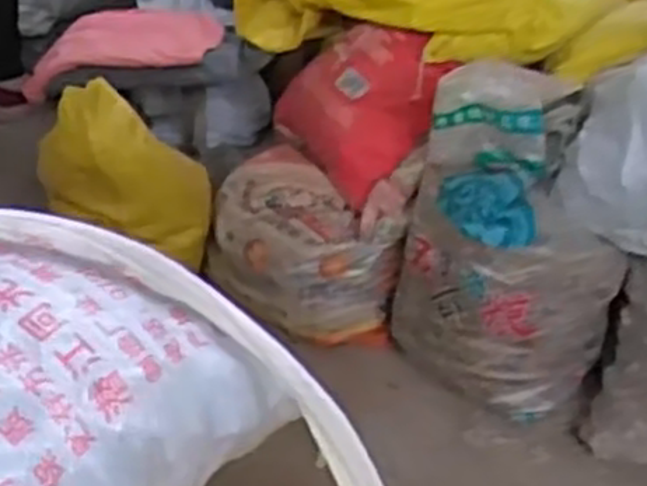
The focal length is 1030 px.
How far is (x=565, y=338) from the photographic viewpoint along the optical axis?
1.574 metres

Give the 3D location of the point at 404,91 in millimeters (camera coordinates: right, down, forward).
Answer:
(122, -229, 1566)

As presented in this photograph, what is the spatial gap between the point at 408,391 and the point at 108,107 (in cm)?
69.6

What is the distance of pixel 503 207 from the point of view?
137.1 centimetres

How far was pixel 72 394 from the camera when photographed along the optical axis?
572 millimetres

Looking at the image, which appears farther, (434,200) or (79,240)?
(434,200)

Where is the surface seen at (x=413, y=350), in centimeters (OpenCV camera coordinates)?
(14.2, 17.0, 162.7)

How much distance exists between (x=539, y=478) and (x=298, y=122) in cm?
69.2

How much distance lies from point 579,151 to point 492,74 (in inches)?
6.42

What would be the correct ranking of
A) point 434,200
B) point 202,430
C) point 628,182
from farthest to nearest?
point 434,200, point 628,182, point 202,430

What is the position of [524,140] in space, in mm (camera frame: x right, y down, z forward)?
(268, -136, 1379)

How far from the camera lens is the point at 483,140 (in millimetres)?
1401

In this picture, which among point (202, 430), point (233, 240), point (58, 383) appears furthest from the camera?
point (233, 240)

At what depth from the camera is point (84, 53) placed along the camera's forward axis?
77.31 inches

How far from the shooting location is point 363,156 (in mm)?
1604

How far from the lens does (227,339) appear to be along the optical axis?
698 millimetres

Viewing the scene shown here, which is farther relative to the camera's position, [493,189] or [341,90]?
[341,90]

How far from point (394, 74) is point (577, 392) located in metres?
0.562

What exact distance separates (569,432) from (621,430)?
0.097 meters

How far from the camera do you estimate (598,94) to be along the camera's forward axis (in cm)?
138.9

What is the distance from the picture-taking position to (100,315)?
637mm

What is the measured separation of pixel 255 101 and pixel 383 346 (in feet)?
2.561
